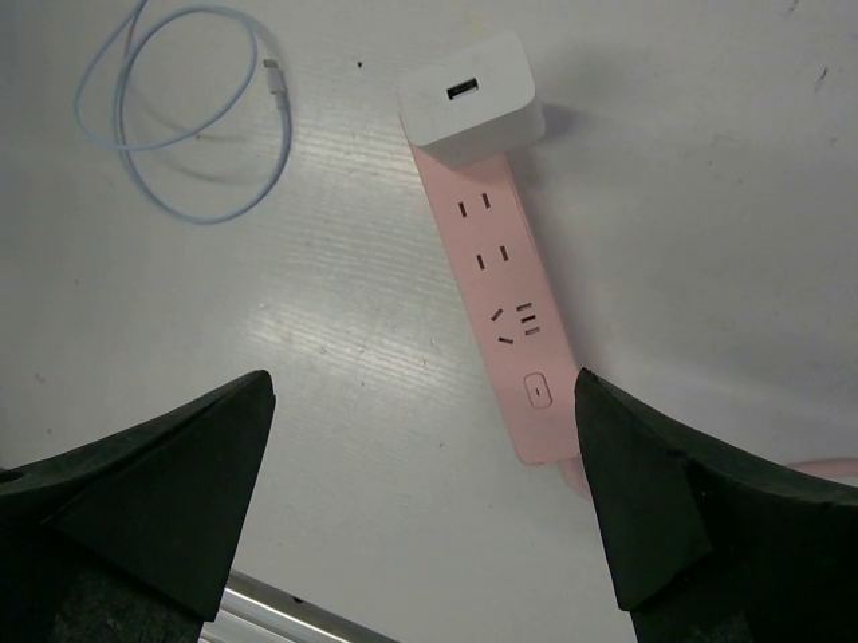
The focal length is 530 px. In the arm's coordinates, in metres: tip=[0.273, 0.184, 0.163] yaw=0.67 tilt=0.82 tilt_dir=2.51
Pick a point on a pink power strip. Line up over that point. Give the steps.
Pink power strip: at (477, 210)
Where the gripper would land: (500, 332)
Gap right in the picture ≈ -0.012 m
Gap up in the picture ≈ 0.061 m
Picture right, in the arm's axes = (cos(yaw), sin(yaw)) = (cos(0.67), sin(0.67)) = (0.784, 0.621)
Picture up, in the arm's axes = (-sin(yaw), cos(yaw)) = (-0.621, 0.784)
Move = gap right × picture right + gap up × picture up = -0.012 × (0.784, 0.621) + 0.061 × (-0.621, 0.784) = (-0.047, 0.040) m
New position = tip + move = (0.273, 0.184) + (-0.047, 0.040) = (0.226, 0.224) m
Distance to move = √((-0.047)² + 0.040²) = 0.062 m
Lined up before the move (within 0.02 m)? 0.062 ≥ 0.02, so no
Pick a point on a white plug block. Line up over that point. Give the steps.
White plug block: at (469, 107)
Where the gripper would land: (500, 332)
Gap right in the picture ≈ -0.003 m
Gap up in the picture ≈ 0.096 m
Picture right, in the arm's axes = (cos(yaw), sin(yaw)) = (cos(0.67), sin(0.67)) = (0.784, 0.621)
Picture up, in the arm's axes = (-sin(yaw), cos(yaw)) = (-0.621, 0.784)
Move = gap right × picture right + gap up × picture up = -0.003 × (0.784, 0.621) + 0.096 × (-0.621, 0.784) = (-0.062, 0.073) m
New position = tip + move = (0.273, 0.184) + (-0.062, 0.073) = (0.211, 0.257) m
Distance to move = √((-0.062)² + 0.073²) = 0.096 m
Lined up before the move (within 0.02 m)? 0.096 ≥ 0.02, so no
